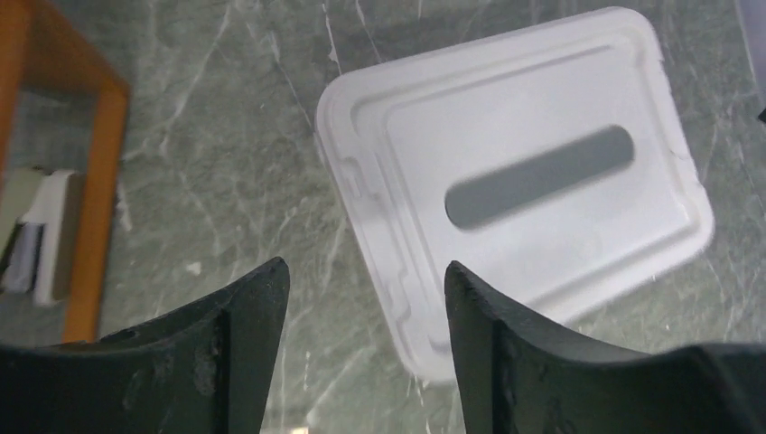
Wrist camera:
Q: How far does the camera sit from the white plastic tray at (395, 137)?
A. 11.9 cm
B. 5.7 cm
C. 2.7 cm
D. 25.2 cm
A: D. 25.2 cm
